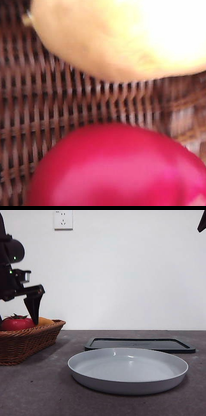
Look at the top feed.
Right now, the tomato located at 122,190 is 0.029 meters from the gripper tips.
Right now, the rounded orange fruit located at 138,9 is 0.066 meters from the gripper tips.
